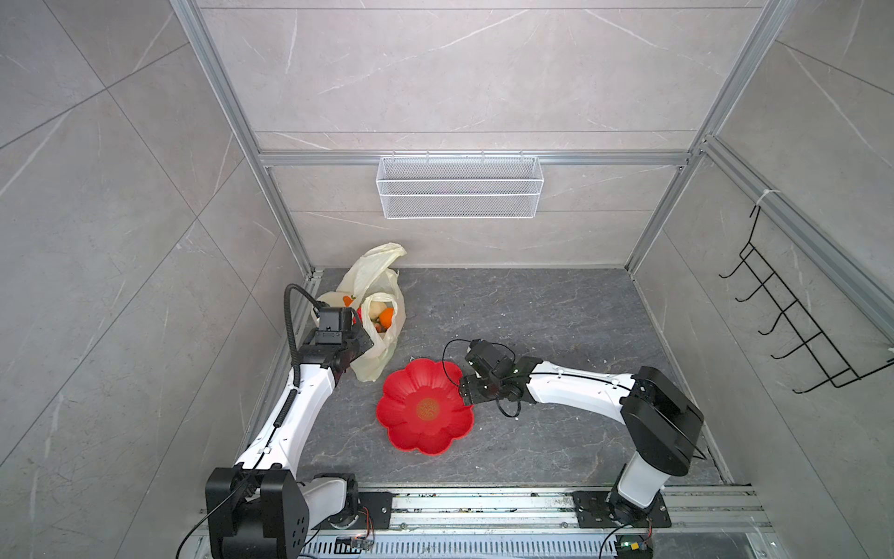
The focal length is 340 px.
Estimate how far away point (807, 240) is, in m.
0.627
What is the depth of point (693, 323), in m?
0.984
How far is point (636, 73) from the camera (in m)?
0.791
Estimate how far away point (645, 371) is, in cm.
50.1
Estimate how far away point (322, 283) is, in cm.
119.3
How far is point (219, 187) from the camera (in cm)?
80.9
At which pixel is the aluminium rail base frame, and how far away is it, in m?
(532, 523), 0.743 m
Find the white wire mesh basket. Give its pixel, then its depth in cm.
(403, 191), 89.9 cm
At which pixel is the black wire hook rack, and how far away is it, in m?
(840, 372), 0.596 m
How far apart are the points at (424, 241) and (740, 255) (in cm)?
87.5
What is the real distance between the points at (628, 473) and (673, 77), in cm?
88.2
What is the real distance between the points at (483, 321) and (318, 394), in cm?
63.7
